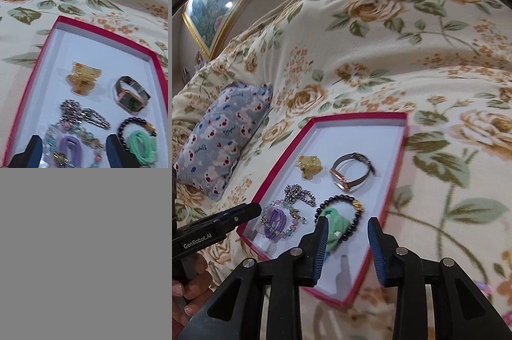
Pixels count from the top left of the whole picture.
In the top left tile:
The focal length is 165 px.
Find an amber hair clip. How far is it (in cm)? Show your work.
Location: (83, 78)
Endpoints: (75, 93), (88, 66)
Apparent size = √((88 - 75)² + (93 - 66)²) = 30 px
Real size ≈ 4.0 cm
Depth = focal length · real size / apparent size = 165 · 4.0 / 30 = 22.0 cm
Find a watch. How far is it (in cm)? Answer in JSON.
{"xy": [130, 96], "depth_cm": 21.7}
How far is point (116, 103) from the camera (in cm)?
23.1
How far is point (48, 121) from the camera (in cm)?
18.4
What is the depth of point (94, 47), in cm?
29.1
